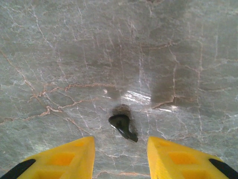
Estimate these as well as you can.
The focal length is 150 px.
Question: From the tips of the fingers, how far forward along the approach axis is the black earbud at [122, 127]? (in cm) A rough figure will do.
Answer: 2 centimetres.

